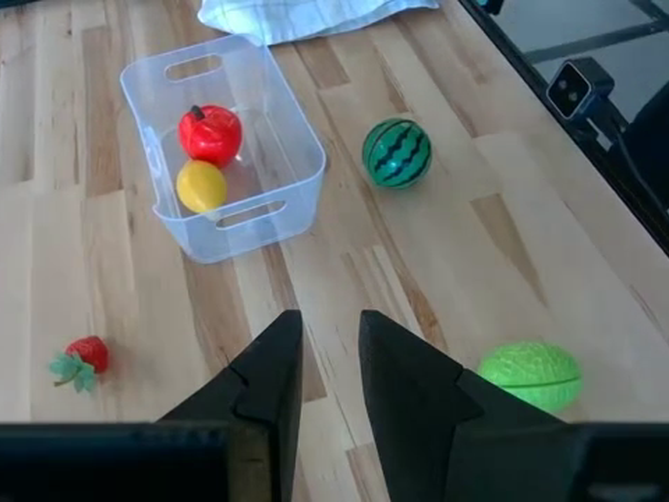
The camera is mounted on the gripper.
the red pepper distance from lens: 407 millimetres
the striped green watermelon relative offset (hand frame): 76 millimetres to the right, 15 millimetres up, 309 millimetres forward
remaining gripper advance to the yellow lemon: 291 millimetres
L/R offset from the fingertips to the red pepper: 92 millimetres to the left
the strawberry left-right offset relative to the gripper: 170 millimetres to the left
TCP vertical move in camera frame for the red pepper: up
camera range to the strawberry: 331 millimetres
